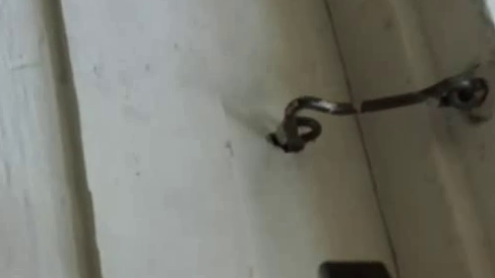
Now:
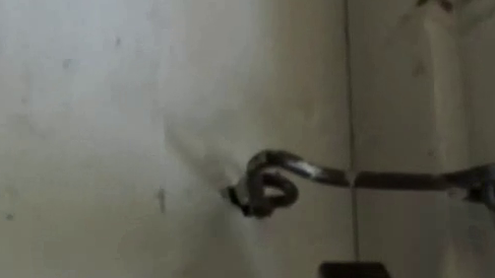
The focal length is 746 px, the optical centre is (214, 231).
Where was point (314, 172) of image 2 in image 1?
[331, 107]
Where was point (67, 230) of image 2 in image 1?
[174, 179]
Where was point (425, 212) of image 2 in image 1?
[413, 123]
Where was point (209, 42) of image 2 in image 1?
[234, 34]
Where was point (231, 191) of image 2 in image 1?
[273, 136]
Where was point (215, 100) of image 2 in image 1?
[248, 75]
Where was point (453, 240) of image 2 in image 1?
[437, 138]
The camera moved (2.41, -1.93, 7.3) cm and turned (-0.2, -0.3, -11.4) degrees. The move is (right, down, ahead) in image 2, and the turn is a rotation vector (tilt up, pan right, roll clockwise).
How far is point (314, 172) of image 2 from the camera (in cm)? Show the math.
Match in image 1: (331, 107)
Lens distortion: small
Corrected for the turn = (331, 107) rotated by (0.2, 0.3, 11.4) degrees = (358, 130)
Disparity in x = 358 - 314 = 44 px
Pixels from centre = 358 - 214 = 144 px
Depth = (focal length * move right - pixels from centre * move ahead) / disparity = (746 * 2.41 - 144 * 7.3) / 44 = (1797.86 - 1051.2) / 44 = 746.66 / 44 = 17.0 cm
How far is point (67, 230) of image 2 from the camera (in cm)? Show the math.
Match in image 1: (174, 179)
Lens distortion: small
Corrected for the turn = (174, 179) rotated by (0.2, 0.3, 11.4) degrees = (189, 170)
Disparity in x = 189 - 67 = 122 px
Pixels from centre = 189 - 214 = -25 px
Depth = (focal length * move right - pixels from centre * move ahead) / disparity = (746 * 2.41 - (-25) * 7.3) / 122 = (1797.86 - (-182.5)) / 122 = 1980.36 / 122 = 16.2 cm
